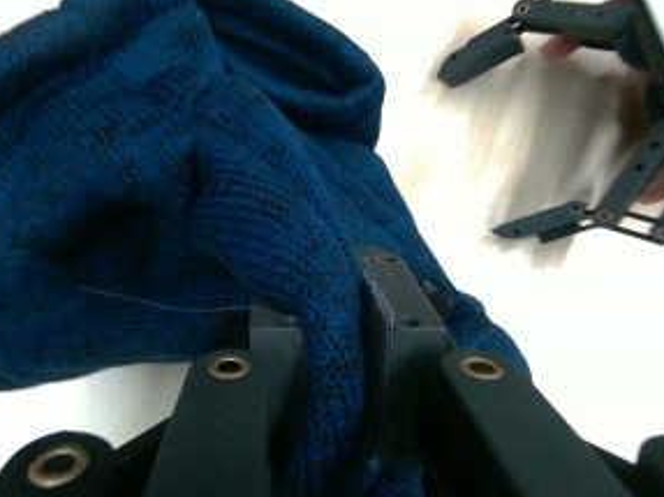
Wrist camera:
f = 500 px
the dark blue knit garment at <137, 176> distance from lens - 9 centimetres.
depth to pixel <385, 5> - 30 centimetres.
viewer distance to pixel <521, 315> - 27 centimetres.
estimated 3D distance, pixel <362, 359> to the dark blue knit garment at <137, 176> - 5 centimetres.
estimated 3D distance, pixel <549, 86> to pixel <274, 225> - 26 centimetres.
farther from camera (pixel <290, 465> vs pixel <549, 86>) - Pixel <549, 86>.
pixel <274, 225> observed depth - 9 centimetres.
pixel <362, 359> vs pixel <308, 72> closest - Pixel <362, 359>.
